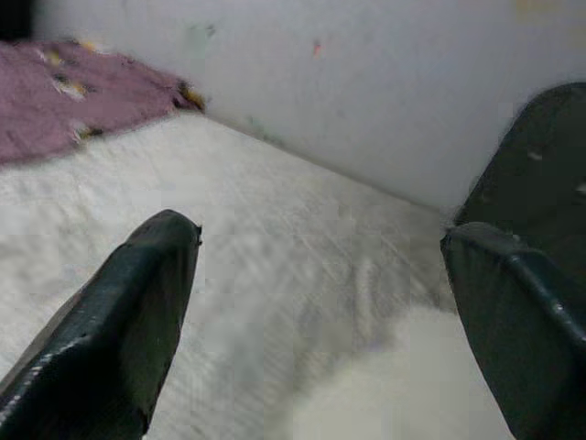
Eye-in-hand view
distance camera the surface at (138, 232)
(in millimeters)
Around 81 millimeters.
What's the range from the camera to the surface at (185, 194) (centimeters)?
Around 87.9 centimeters.
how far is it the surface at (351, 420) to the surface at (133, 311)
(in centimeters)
Around 36.1 centimeters.
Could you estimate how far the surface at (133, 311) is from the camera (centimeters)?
Around 6.1 centimeters.
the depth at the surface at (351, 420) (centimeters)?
Around 36.2 centimeters.
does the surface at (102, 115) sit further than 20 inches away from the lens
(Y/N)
Y.
